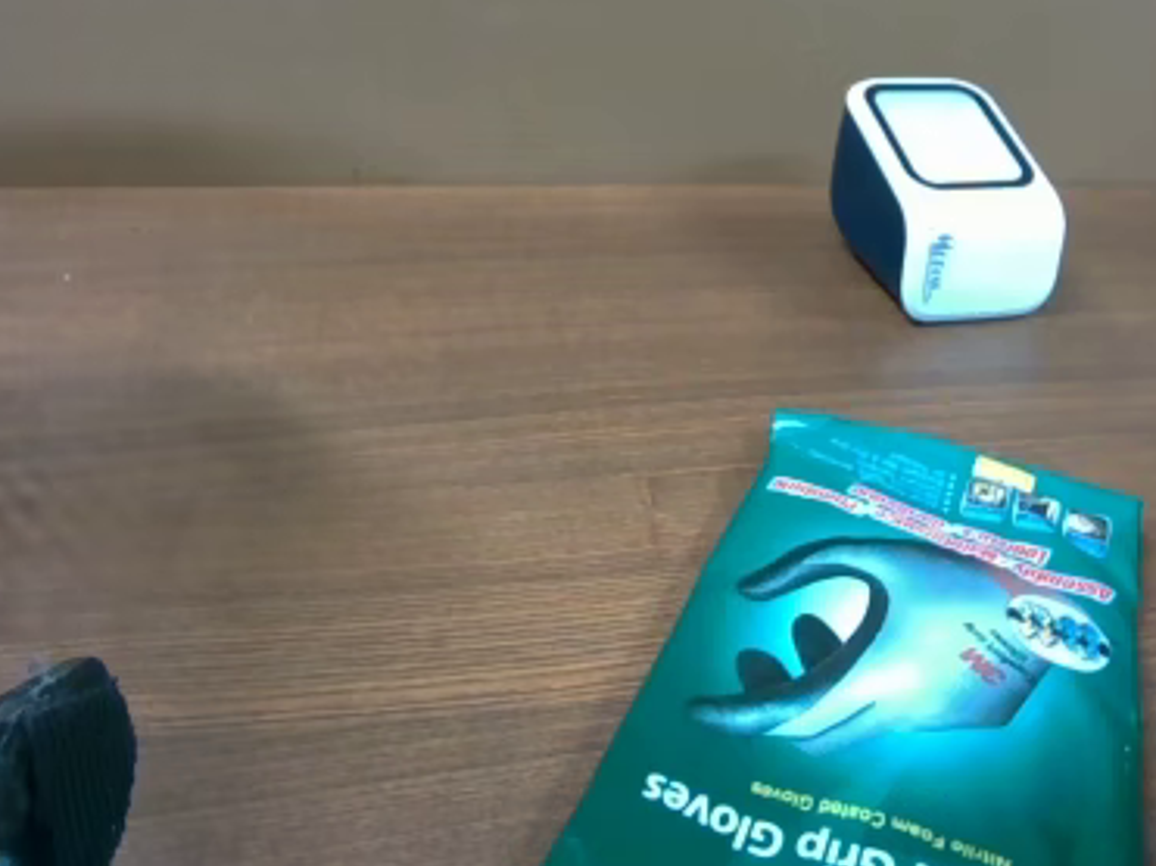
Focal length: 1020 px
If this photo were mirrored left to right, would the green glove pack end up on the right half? No
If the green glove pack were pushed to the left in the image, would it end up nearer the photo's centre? Yes
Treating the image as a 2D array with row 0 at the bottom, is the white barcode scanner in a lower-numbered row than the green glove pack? No
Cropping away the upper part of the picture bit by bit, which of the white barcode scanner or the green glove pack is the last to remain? The green glove pack
